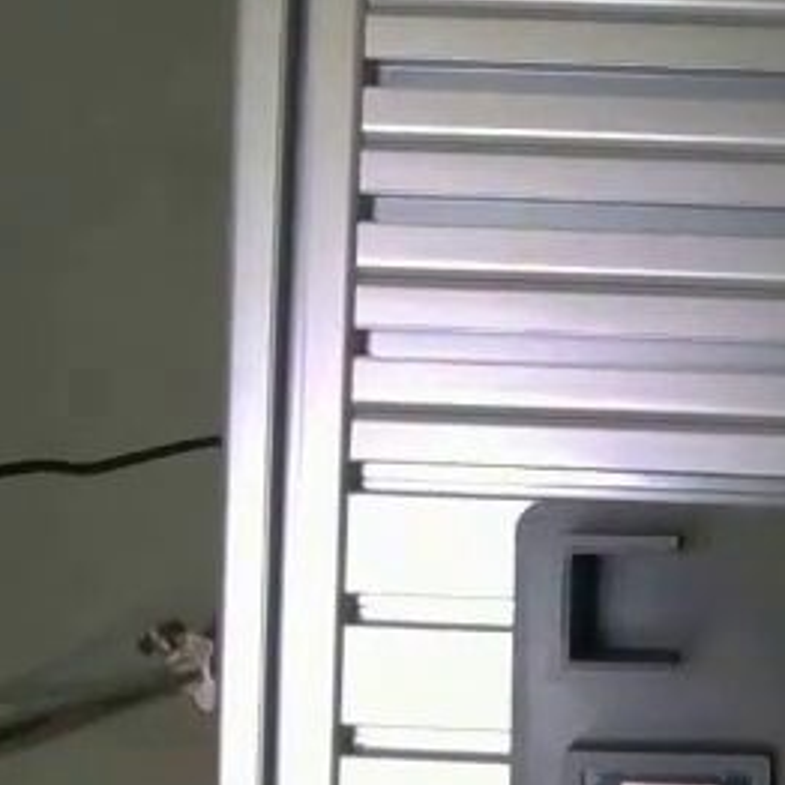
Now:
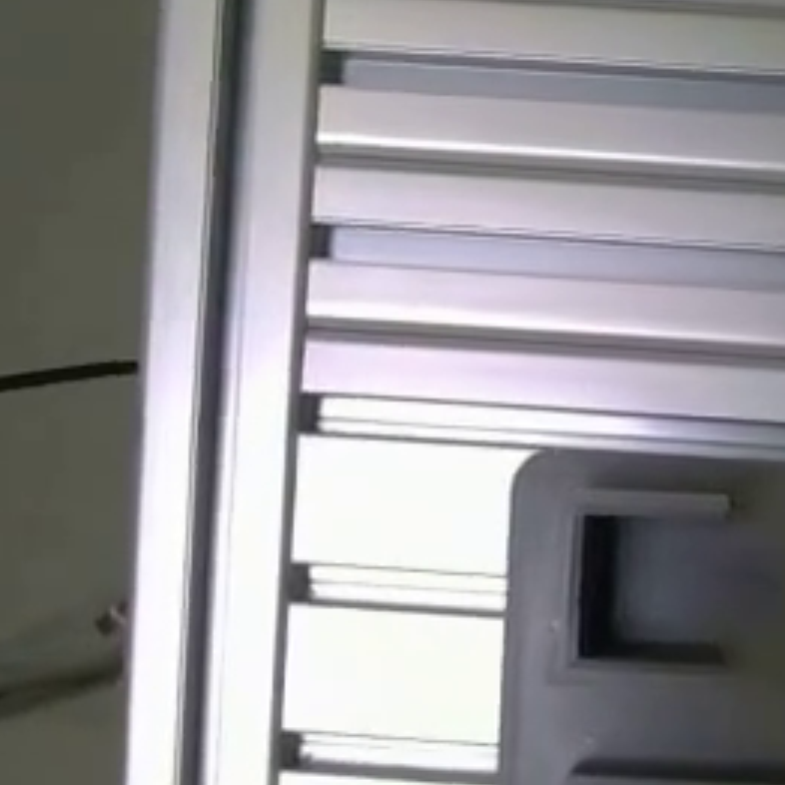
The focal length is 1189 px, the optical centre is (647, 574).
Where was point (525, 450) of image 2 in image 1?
[527, 500]
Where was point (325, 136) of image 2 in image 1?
[363, 260]
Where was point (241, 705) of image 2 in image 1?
[306, 706]
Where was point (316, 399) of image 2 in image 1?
[360, 465]
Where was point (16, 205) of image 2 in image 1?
[43, 256]
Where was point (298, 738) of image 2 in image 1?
[352, 730]
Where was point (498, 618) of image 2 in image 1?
[508, 632]
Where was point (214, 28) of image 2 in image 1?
[275, 179]
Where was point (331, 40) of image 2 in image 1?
[366, 185]
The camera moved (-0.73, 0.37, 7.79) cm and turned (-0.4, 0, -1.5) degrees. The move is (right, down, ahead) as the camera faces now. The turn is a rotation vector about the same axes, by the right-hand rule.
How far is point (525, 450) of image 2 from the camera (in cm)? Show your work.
Match in image 1: (527, 500)
Lens distortion: small
Corrected for the turn = (527, 500) rotated by (0.4, 0, 1.5) degrees = (529, 489)
Parallax in y = 489 − 450 = 39 px
Pixels from centre = 489 − 574 = -85 px
Depth = (focal length × move down − pixels from centre × move ahead) ÷ parallax = (1189 × 0.37 − (-85) × 7.79) ÷ 39 = (439.93 − (-662.15)) ÷ 39 = 1102.08 ÷ 39 = 28.3 cm
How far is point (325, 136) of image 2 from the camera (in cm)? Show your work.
Match in image 1: (363, 260)
Lens distortion: small
Corrected for the turn = (363, 260) rotated by (0.4, 0, 1.5) degrees = (371, 244)
Parallax in y = 244 − 136 = 108 px
Pixels from centre = 244 − 574 = -330 px
Depth = (focal length × move down − pixels from centre × move ahead) ÷ parallax = (1189 × 0.37 − (-330) × 7.79) ÷ 108 = (439.93 − (-2570.7)) ÷ 108 = 3010.63 ÷ 108 = 27.9 cm
